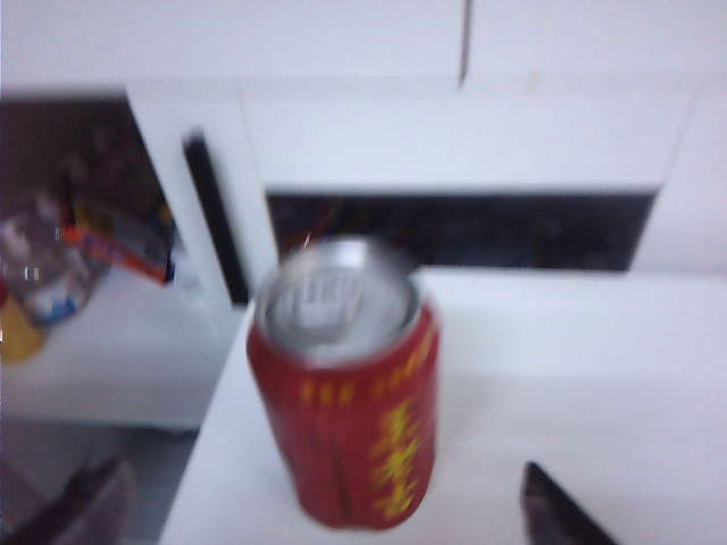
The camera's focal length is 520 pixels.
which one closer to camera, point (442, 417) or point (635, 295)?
Point (442, 417)

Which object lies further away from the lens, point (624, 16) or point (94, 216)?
Point (94, 216)

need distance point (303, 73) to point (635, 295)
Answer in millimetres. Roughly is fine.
236 mm

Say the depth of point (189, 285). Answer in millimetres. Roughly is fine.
748 mm

